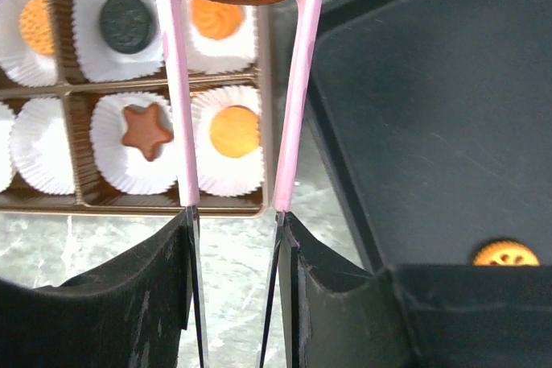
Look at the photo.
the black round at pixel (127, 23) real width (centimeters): 5
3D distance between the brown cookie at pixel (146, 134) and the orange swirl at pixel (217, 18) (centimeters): 11
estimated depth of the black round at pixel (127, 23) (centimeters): 28
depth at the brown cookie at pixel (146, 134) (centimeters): 30
